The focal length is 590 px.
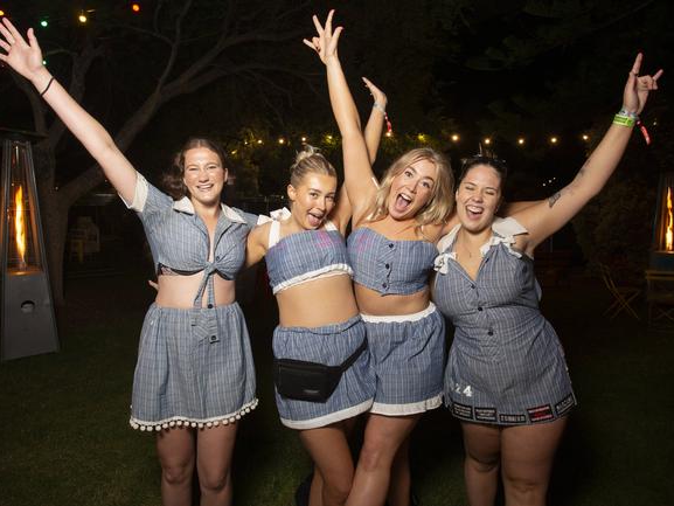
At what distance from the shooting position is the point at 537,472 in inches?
112

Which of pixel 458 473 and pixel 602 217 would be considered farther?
pixel 602 217

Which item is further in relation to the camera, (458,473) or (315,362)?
(458,473)

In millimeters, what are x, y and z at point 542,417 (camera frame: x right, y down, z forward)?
(979, 784, 2817)

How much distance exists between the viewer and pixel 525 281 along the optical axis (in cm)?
288

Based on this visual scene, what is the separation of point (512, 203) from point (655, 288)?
29.4 ft

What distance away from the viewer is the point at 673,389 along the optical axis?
646cm

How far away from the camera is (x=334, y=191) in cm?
296

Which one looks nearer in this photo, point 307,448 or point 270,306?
point 307,448

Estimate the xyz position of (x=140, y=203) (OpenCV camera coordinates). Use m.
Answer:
(-1.01, -0.25, 3.04)

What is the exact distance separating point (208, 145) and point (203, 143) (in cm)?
3

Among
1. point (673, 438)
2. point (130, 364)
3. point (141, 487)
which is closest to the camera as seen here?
point (141, 487)

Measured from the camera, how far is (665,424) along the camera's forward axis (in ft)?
17.8

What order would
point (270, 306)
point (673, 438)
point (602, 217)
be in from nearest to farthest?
1. point (673, 438)
2. point (270, 306)
3. point (602, 217)

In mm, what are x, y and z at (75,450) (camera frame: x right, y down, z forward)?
(-2125, 1603, 4795)

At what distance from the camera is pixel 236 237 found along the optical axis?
3127 millimetres

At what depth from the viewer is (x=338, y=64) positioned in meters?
3.30

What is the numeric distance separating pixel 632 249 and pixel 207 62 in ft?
35.2

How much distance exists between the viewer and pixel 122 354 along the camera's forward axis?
25.6 ft

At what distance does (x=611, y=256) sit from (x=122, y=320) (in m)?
11.6

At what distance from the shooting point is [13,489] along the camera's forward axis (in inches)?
164

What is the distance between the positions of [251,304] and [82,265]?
31.1ft

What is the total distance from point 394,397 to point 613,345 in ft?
21.8
